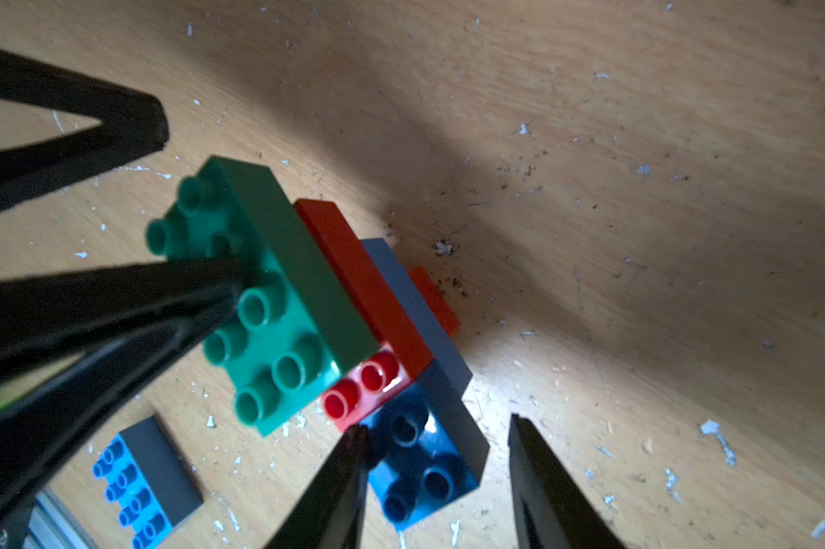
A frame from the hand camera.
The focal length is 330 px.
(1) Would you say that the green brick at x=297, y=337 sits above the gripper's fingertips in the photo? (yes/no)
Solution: Yes
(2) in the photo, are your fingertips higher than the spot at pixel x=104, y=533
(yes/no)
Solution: Yes
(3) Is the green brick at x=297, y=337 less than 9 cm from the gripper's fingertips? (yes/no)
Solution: Yes
